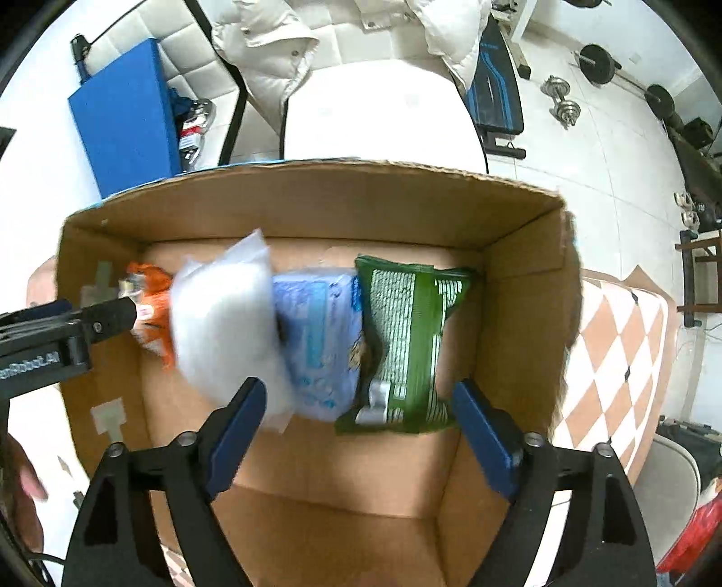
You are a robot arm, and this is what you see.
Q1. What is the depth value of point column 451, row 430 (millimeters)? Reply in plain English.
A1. The z-distance from the camera to point column 451, row 430 is 195mm.

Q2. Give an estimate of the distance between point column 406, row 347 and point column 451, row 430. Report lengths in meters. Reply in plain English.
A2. Taking depth into account, point column 406, row 347 and point column 451, row 430 are 0.102m apart.

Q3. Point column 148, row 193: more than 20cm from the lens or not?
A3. no

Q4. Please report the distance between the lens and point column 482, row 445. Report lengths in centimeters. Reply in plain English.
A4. Relative to the camera, point column 482, row 445 sits at a depth of 7.7cm.

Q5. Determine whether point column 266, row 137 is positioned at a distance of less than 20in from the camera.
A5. no

